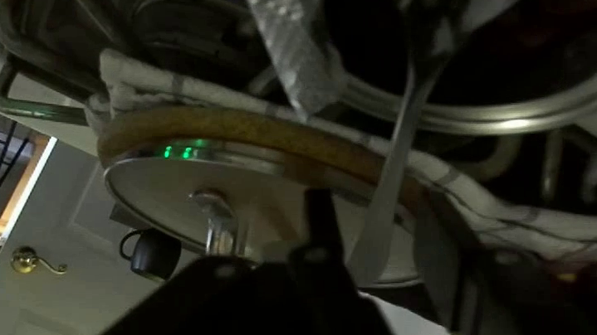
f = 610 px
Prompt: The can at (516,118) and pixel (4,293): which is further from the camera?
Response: pixel (4,293)

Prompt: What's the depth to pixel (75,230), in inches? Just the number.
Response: 56.1

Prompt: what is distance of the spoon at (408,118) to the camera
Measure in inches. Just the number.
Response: 6.4

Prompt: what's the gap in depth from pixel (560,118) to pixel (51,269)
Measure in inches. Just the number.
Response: 48.7

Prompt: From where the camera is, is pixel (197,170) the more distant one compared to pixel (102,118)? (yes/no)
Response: No.

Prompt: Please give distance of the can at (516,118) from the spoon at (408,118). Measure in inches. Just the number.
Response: 1.0

